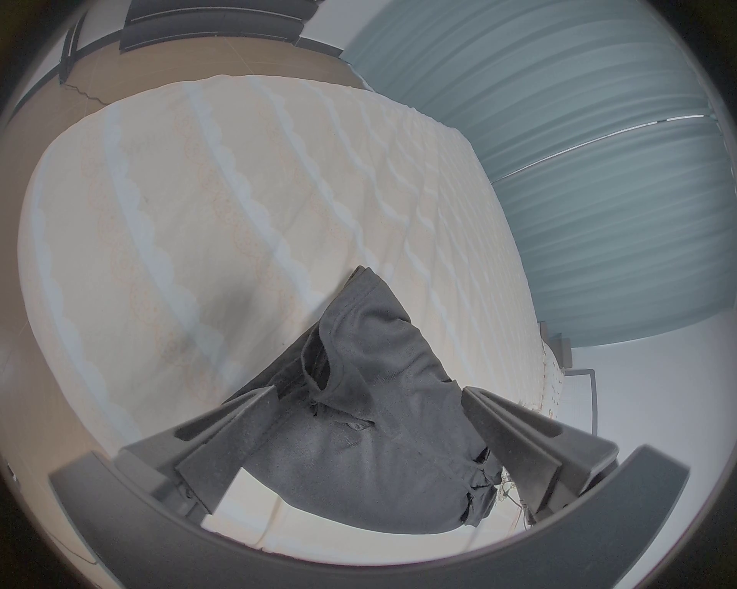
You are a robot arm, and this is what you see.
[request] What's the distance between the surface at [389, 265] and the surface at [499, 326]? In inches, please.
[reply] roughly 16.0 in
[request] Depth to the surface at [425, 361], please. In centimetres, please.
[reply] roughly 20.2 cm
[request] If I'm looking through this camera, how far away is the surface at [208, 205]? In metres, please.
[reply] roughly 0.109 m
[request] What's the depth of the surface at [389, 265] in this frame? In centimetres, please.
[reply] roughly 21.8 cm
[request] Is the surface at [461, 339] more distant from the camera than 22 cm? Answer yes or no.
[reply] yes
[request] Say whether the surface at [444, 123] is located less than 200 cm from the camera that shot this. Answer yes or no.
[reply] yes
